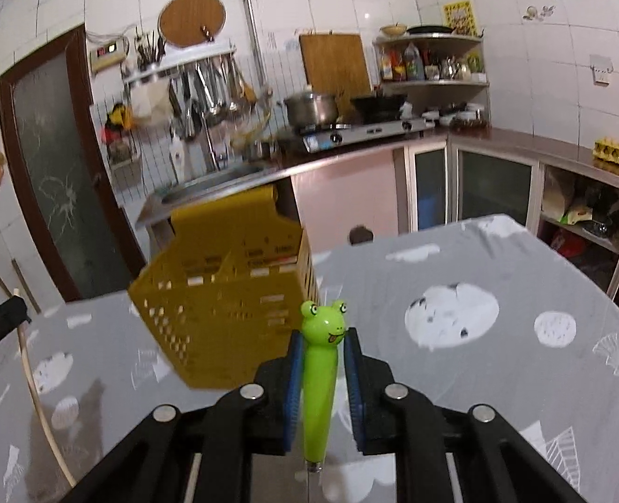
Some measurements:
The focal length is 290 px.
pixel x=252, y=32 depth (from camera): 1.2 meters
direct distance pixel x=382, y=80–pixel x=242, y=261: 1.9 meters
pixel x=242, y=261 distance from lens: 0.3 meters
